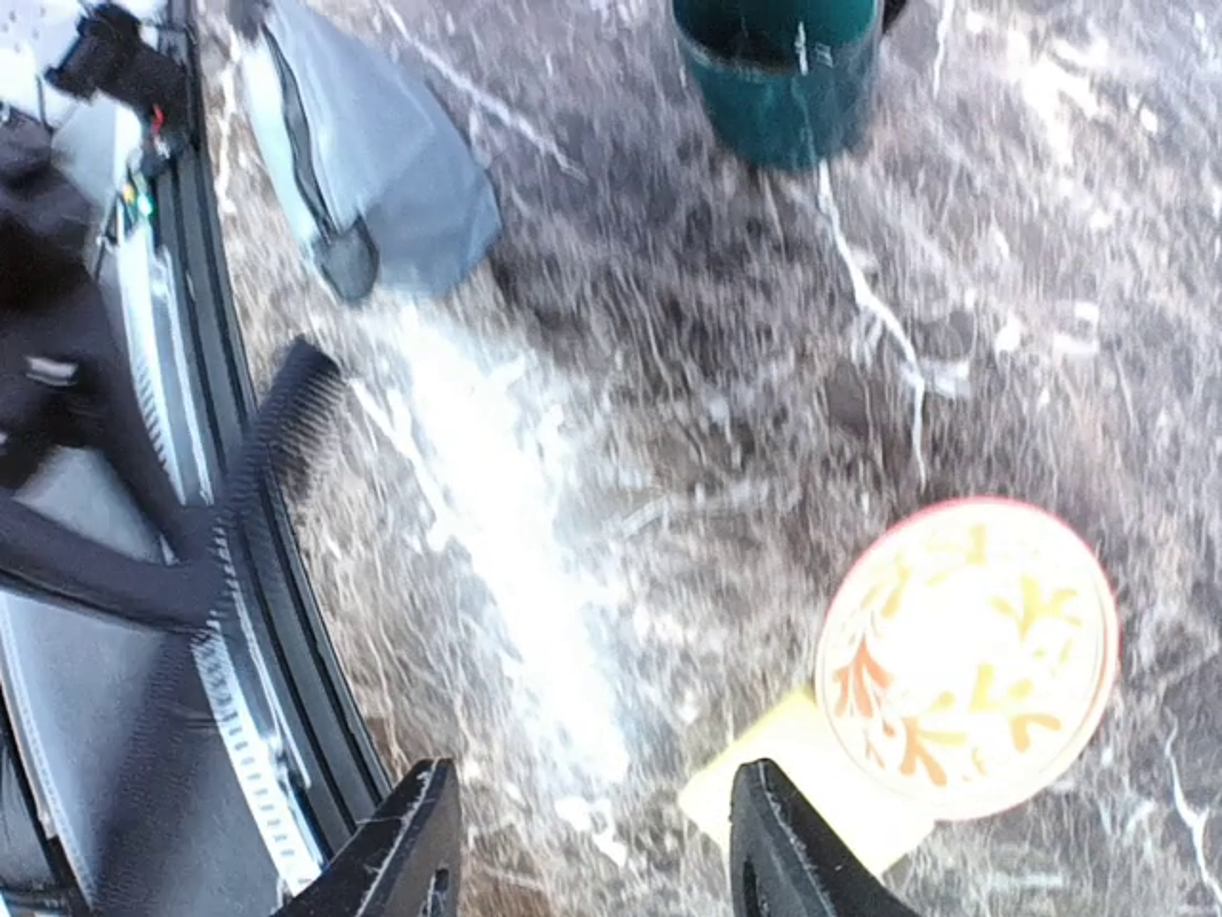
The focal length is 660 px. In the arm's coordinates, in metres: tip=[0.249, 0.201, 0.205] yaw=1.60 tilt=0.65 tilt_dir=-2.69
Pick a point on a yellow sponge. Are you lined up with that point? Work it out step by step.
Yellow sponge: at (881, 826)
Spot straight below the gripper: (728, 636)
Error right in the image ≈ 0.069 m
Error up in the image ≈ -0.080 m
Image right, in the arm's axes = (cos(yaw), sin(yaw)) = (cos(1.60), sin(1.60)) = (-0.029, 1.000)
Image up, in the arm's axes = (-sin(yaw), cos(yaw)) = (-1.000, -0.029)
Move = error right × image right + error up × image up = 0.069 × (-0.029, 1.000) + (-0.080) × (-1.000, -0.029) = (0.078, 0.071) m
Target = tip + move = (0.249, 0.201) + (0.078, 0.071) = (0.327, 0.272) m
Length of the move = √(0.078² + 0.071²) = 0.105 m
Lined up (within 0.02 m)? 0.105 ≥ 0.02, so no
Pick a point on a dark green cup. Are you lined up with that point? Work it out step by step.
Dark green cup: at (783, 67)
Spot straight below the gripper: (728, 636)
Error right in the image ≈ 0.043 m
Error up in the image ≈ 0.207 m
Image right, in the arm's axes = (cos(yaw), sin(yaw)) = (cos(1.60), sin(1.60)) = (-0.029, 1.000)
Image up, in the arm's axes = (-sin(yaw), cos(yaw)) = (-1.000, -0.029)
Move = error right × image right + error up × image up = 0.043 × (-0.029, 1.000) + 0.207 × (-1.000, -0.029) = (-0.208, 0.037) m
Target = tip + move = (0.249, 0.201) + (-0.208, 0.037) = (0.041, 0.238) m
Length of the move = √((-0.208)² + 0.037²) = 0.211 m
Lined up (within 0.02 m)? 0.211 ≥ 0.02, so no
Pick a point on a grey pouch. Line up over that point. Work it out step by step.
Grey pouch: at (384, 191)
Spot straight below the gripper: (728, 636)
Error right in the image ≈ -0.127 m
Error up in the image ≈ 0.190 m
Image right, in the arm's axes = (cos(yaw), sin(yaw)) = (cos(1.60), sin(1.60)) = (-0.029, 1.000)
Image up, in the arm's axes = (-sin(yaw), cos(yaw)) = (-1.000, -0.029)
Move = error right × image right + error up × image up = -0.127 × (-0.029, 1.000) + 0.190 × (-1.000, -0.029) = (-0.186, -0.133) m
Target = tip + move = (0.249, 0.201) + (-0.186, -0.133) = (0.063, 0.068) m
Length of the move = √((-0.186)² + (-0.133)²) = 0.229 m
Lined up before the move (within 0.02 m)? 0.229 ≥ 0.02, so no
